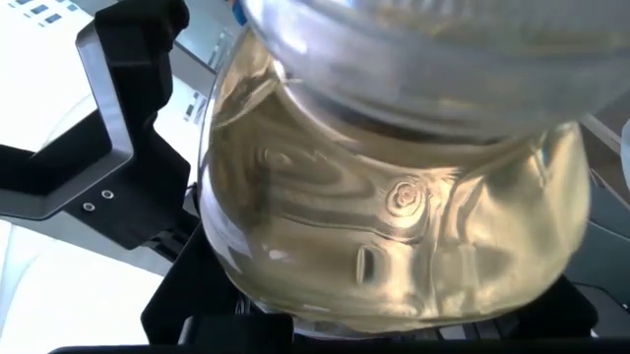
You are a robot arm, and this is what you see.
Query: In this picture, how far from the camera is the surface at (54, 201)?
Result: approx. 23.4 cm
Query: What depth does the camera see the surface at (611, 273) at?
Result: approx. 91.5 cm
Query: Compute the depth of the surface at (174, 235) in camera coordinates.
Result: approx. 28.9 cm
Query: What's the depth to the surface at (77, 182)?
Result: approx. 23.2 cm
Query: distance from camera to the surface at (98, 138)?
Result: approx. 22.8 cm
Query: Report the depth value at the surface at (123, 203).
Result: approx. 24.9 cm
